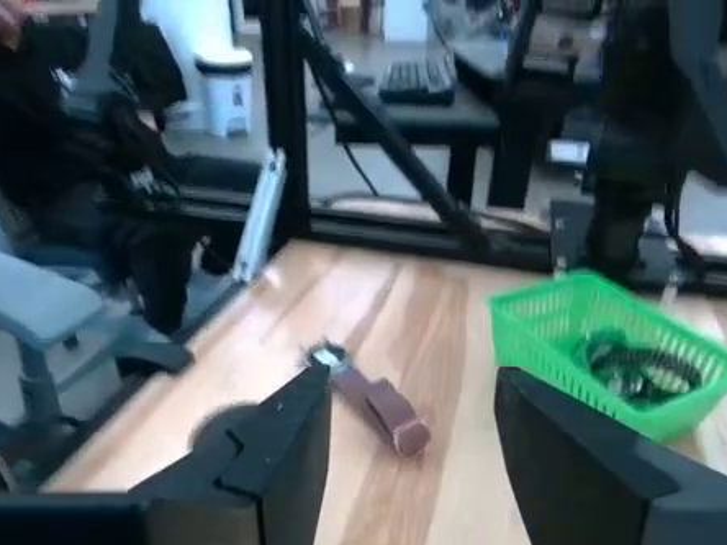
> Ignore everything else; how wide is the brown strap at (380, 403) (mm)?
approximately 30 millimeters
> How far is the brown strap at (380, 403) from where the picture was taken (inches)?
approximately 14.3 inches
